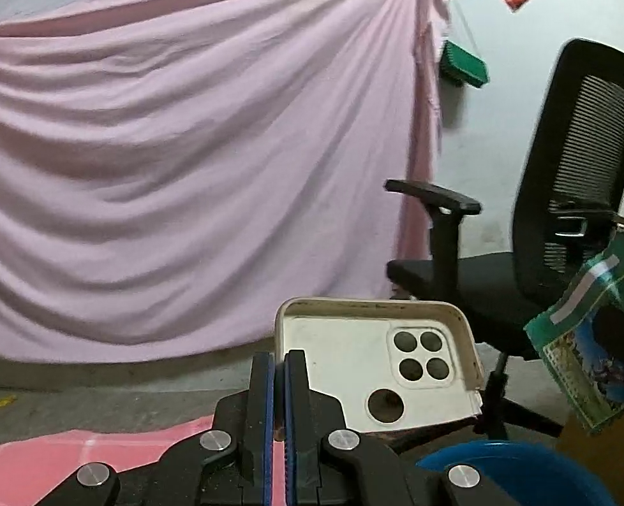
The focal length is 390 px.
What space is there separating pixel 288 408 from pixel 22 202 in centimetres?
103.8

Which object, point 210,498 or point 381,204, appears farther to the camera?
point 381,204

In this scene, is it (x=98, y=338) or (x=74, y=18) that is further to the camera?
(x=98, y=338)

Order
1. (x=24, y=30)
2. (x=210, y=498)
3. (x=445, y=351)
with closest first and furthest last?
(x=210, y=498), (x=445, y=351), (x=24, y=30)

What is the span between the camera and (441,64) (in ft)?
3.320

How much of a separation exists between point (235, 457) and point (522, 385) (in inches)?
58.18

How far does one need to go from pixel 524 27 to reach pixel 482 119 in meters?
0.477

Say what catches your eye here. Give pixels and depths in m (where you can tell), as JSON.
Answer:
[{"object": "cream phone case", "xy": [372, 361], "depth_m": 0.129}, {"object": "pink sheet", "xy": [142, 164], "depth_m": 0.896}, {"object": "black office chair", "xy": [557, 228], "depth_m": 0.562}, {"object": "blue bin", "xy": [519, 496]}, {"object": "pink checked tablecloth", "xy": [28, 477], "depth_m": 0.234}, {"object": "packet", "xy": [583, 368]}]

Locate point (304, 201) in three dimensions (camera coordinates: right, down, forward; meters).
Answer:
(-0.021, -0.141, 1.062)

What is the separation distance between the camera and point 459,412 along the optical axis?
12.1cm

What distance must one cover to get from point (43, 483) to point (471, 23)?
150.4 cm

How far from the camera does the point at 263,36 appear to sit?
2.957 feet

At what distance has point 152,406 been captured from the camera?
41.00 inches

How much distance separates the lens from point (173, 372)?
109.7cm

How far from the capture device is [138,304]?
96.9cm

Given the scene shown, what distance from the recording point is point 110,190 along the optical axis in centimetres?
89.0

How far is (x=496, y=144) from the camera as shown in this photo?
1.201 meters

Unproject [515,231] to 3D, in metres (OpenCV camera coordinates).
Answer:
(0.327, -0.035, 0.566)
